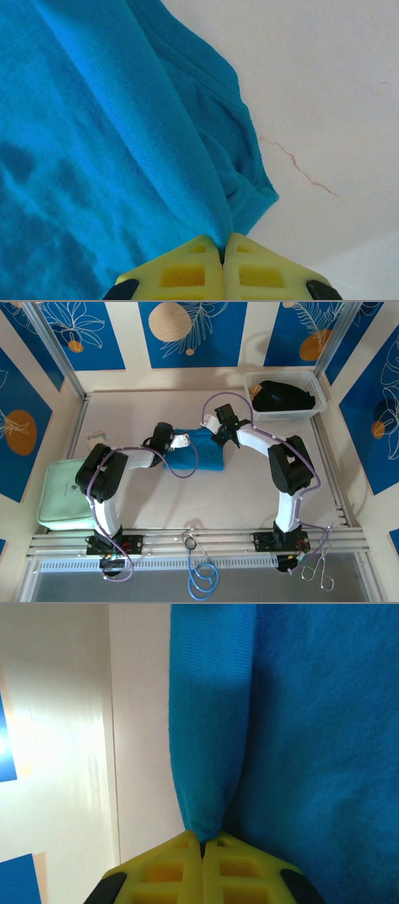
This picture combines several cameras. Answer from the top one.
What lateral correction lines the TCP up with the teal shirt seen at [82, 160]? 7.0 cm left.
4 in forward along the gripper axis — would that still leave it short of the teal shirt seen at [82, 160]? No.
